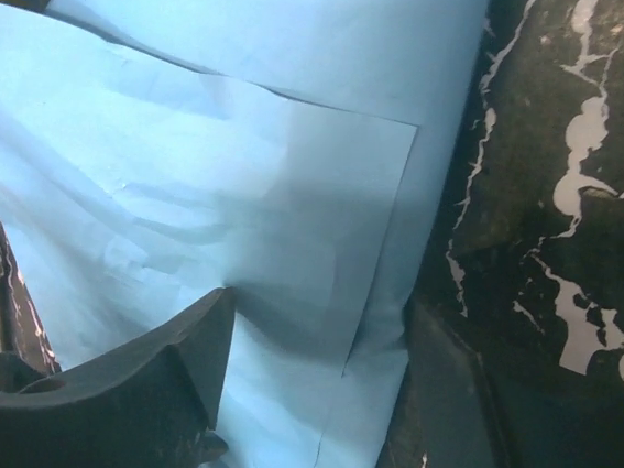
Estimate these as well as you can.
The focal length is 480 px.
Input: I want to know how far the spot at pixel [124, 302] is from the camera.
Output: Around 0.190 m.
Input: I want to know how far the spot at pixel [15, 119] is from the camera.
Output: Around 0.163 m.
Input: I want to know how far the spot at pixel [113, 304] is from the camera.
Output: Around 0.196 m.
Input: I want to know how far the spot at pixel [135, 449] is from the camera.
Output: Around 0.072 m.
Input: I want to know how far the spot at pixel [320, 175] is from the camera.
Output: Around 0.132 m.
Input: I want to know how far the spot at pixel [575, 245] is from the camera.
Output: Around 0.119 m.
